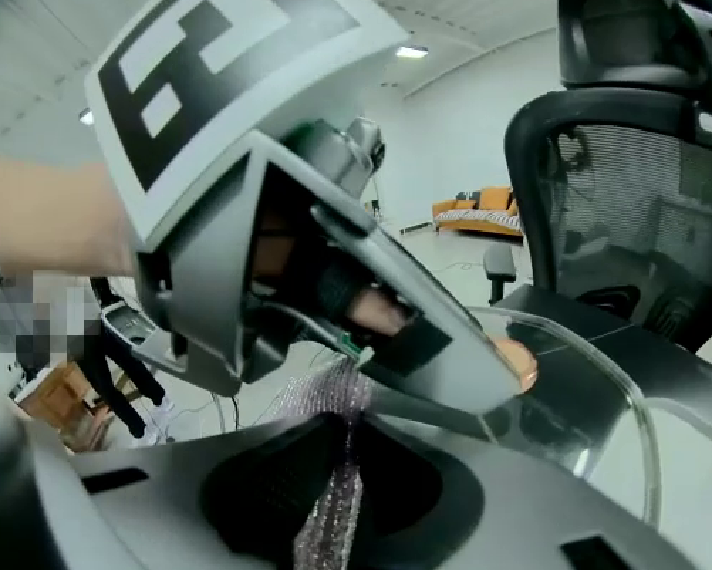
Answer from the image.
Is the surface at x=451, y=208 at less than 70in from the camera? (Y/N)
N
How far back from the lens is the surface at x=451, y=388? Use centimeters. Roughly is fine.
8cm
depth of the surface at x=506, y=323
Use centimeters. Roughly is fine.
20cm
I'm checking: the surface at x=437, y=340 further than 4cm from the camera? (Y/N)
Y
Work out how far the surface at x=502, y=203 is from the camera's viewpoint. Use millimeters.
2757mm
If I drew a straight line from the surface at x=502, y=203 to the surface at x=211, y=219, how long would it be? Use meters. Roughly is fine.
3.68m
